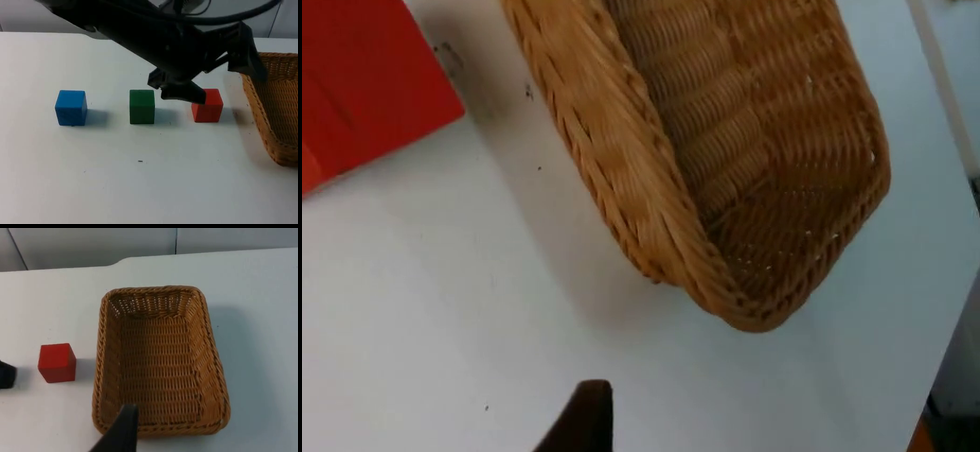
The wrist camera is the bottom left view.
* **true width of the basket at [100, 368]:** 20 cm
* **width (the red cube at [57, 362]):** 7 cm
